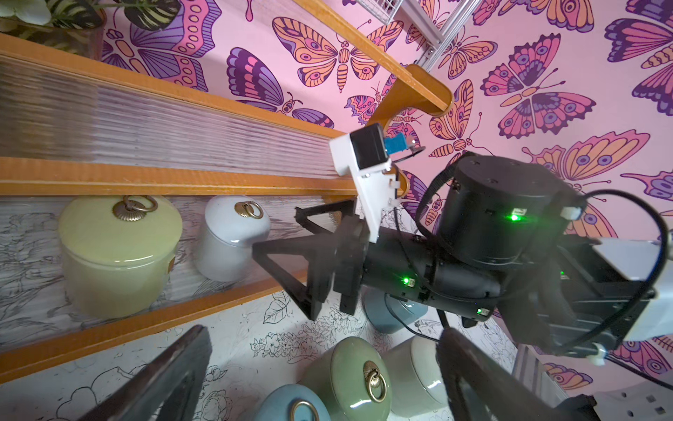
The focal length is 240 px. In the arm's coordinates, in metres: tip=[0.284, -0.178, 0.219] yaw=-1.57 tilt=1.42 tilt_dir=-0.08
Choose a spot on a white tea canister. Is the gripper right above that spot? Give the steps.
White tea canister: pixel (237, 222)
Going straight down, the gripper lands at: (264, 393)
Gap right in the image ≈ -0.049 m
Gap up in the image ≈ 0.146 m
Image right, in the arm's axes = (cos(yaw), sin(yaw)) = (cos(-1.57), sin(-1.57)) = (0.001, -1.000)
Image up, in the arm's axes = (-sin(yaw), cos(yaw)) = (1.000, 0.001)
Move = gap right · image right + gap up · image up = -0.049 · (0.001, -1.000) + 0.146 · (1.000, 0.001) = (0.146, 0.049) m
New position = tip + move = (0.284, -0.178) + (0.146, 0.049) = (0.430, -0.129) m
Distance to move = √(0.146² + 0.049²) = 0.154 m
Lined up (within 0.02 m)? 0.154 ≥ 0.02, so no
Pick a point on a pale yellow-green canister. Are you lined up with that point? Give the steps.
Pale yellow-green canister: pixel (120, 234)
Going straight down, the gripper lands at: (264, 393)
Gap right in the image ≈ -0.122 m
Gap up in the image ≈ 0.084 m
Image right, in the arm's axes = (cos(yaw), sin(yaw)) = (cos(-1.57), sin(-1.57)) = (0.001, -1.000)
Image up, in the arm's axes = (-sin(yaw), cos(yaw)) = (1.000, 0.001)
Move = gap right · image right + gap up · image up = -0.122 · (0.001, -1.000) + 0.084 · (1.000, 0.001) = (0.084, 0.122) m
New position = tip + move = (0.284, -0.178) + (0.084, 0.122) = (0.368, -0.056) m
Distance to move = √(0.084² + 0.122²) = 0.148 m
Lined up (within 0.02 m)? 0.148 ≥ 0.02, so no
